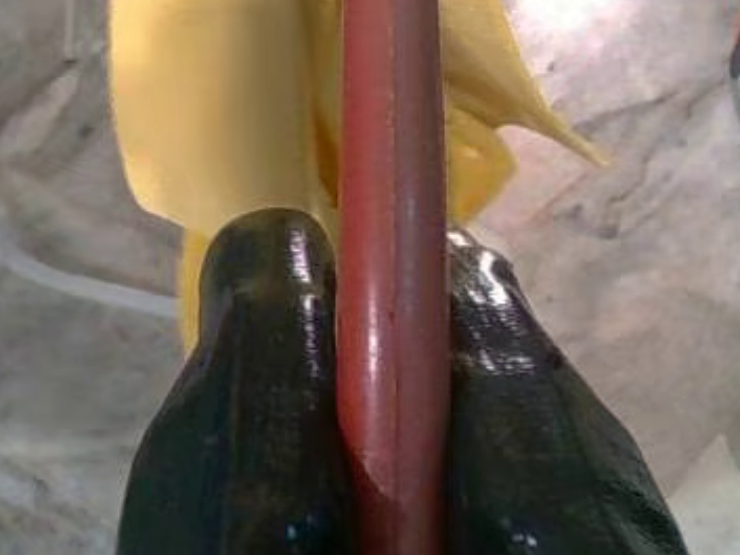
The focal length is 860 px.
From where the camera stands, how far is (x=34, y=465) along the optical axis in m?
0.882

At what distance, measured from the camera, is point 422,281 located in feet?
0.222

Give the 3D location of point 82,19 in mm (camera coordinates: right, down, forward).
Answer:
(-458, -411, 1302)

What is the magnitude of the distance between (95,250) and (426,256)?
3.367 feet

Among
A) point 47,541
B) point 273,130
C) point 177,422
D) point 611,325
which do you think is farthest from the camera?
point 611,325

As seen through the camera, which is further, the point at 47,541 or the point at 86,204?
the point at 86,204

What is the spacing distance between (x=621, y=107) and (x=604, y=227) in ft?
0.752

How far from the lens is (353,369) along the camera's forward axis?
6.6cm

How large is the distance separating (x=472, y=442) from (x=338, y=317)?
1.4cm

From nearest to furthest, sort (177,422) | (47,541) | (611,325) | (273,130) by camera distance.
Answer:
1. (177,422)
2. (273,130)
3. (47,541)
4. (611,325)

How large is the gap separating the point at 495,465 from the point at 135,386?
0.916 meters

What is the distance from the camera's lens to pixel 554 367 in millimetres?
71

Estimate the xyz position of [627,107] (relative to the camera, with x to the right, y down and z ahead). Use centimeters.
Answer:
(36.0, -23.9, 121.8)

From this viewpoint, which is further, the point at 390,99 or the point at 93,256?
the point at 93,256

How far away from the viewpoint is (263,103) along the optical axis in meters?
0.128

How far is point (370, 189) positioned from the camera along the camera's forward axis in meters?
0.071

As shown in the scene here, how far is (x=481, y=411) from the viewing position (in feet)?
0.217

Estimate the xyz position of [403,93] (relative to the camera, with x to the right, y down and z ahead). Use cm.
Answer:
(0.3, -1.6, 7.3)

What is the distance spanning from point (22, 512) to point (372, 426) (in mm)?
894

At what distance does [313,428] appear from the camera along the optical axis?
6.3cm

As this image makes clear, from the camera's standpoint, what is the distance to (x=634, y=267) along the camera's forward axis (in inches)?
41.33

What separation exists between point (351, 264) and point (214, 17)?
7.2cm

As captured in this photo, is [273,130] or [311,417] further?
[273,130]
